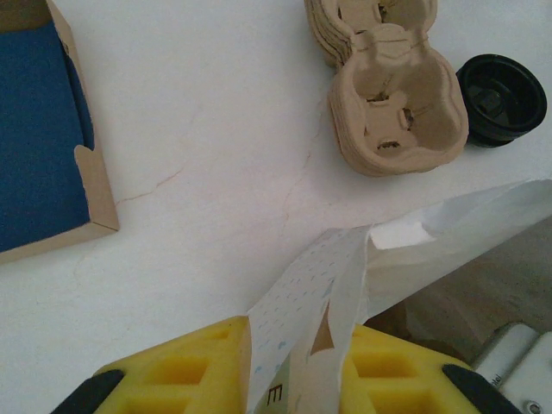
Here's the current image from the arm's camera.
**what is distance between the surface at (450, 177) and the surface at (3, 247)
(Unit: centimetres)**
Approximately 42 cm.

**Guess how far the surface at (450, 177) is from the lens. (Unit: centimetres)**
Estimated at 35 cm.

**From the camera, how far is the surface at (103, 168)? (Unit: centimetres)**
About 29 cm from the camera.

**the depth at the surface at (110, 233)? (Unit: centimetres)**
Roughly 29 cm.

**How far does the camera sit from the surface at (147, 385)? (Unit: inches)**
Somewhere near 2 in.

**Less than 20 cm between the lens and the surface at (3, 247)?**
No.

